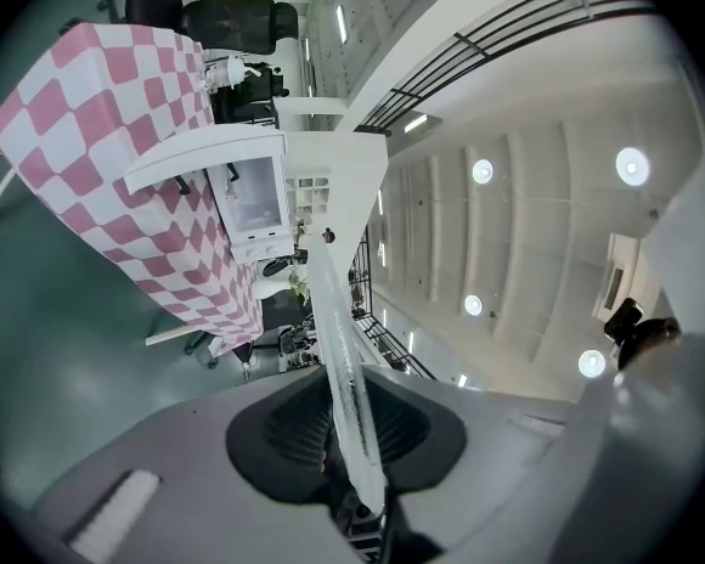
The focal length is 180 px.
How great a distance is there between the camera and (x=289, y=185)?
2721 mm

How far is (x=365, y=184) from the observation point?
3.23 meters

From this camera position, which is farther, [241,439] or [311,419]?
[311,419]

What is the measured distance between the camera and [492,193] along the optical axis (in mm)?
2660

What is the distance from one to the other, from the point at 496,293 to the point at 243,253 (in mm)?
3801

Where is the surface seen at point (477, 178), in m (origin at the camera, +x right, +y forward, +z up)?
(2.327, 2.794, 1.913)

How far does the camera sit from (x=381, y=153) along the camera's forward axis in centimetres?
314.3

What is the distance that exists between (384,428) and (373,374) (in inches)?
1.16

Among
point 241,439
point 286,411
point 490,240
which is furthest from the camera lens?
point 490,240

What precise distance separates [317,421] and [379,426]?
0.113ft

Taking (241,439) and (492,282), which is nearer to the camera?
(241,439)

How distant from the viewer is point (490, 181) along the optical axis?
2628 mm

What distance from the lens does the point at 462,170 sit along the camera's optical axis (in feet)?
9.90

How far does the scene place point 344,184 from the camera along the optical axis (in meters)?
3.09

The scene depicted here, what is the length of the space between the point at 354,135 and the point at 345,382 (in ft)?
12.85

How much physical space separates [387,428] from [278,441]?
53mm

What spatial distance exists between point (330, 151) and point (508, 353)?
4798 millimetres

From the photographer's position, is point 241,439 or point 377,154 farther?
point 377,154

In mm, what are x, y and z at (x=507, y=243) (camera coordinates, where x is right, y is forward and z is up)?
(2654, 2610, 645)

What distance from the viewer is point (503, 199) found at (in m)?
2.52

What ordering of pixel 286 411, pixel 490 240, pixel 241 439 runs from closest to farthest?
pixel 241 439 → pixel 286 411 → pixel 490 240

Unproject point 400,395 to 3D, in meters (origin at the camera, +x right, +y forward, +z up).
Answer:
(0.022, 0.075, -0.052)

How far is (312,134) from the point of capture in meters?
2.61
